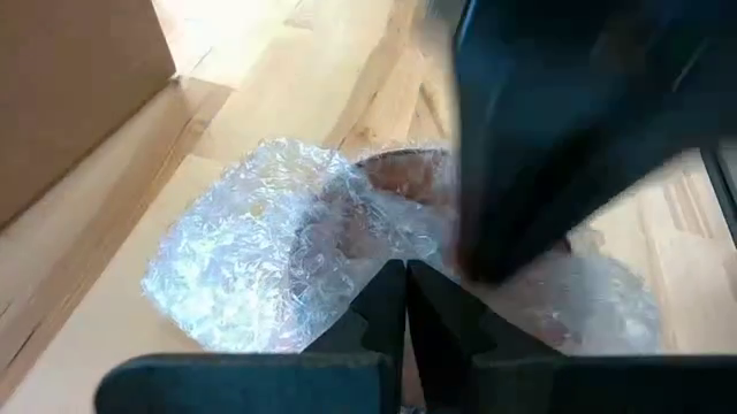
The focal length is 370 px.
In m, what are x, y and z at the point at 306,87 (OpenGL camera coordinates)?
(-0.045, 0.085, -0.257)

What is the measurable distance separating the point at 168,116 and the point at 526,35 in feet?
0.76

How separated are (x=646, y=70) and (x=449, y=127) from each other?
0.19 metres

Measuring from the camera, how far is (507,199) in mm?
89

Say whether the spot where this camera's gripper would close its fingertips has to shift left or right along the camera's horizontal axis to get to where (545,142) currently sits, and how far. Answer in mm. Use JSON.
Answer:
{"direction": "right", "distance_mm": 25}

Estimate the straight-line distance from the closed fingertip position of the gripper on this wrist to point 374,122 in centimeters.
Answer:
15.8

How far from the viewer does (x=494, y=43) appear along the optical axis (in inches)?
2.67

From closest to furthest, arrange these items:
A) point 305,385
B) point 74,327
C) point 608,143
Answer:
point 305,385 → point 608,143 → point 74,327

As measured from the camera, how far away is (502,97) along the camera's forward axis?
2.76 inches

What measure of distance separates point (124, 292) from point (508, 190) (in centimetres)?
18.0

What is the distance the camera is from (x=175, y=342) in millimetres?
168

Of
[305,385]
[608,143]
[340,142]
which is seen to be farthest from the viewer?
[340,142]

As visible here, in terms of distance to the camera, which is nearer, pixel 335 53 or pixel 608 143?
pixel 608 143

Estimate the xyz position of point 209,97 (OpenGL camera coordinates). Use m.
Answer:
(-0.107, 0.075, -0.244)

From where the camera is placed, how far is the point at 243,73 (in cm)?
25.8

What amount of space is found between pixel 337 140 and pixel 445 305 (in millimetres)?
176

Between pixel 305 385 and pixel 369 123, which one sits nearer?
pixel 305 385

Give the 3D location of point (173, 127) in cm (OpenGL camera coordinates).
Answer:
(-12.3, 5.2, -22.9)

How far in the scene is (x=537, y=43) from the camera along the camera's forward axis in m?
0.06

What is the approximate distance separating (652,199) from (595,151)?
20.9cm

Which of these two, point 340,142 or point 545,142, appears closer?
point 545,142

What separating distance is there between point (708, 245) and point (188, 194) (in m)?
0.31

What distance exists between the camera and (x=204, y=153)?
22.1 centimetres

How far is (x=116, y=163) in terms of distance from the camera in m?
0.21

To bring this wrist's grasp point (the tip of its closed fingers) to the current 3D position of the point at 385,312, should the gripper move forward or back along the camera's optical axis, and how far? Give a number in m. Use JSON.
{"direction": "back", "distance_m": 0.038}

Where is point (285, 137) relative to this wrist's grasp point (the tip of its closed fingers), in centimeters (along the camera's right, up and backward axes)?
(-6.4, 6.5, -12.4)

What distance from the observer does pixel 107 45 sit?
0.23 metres
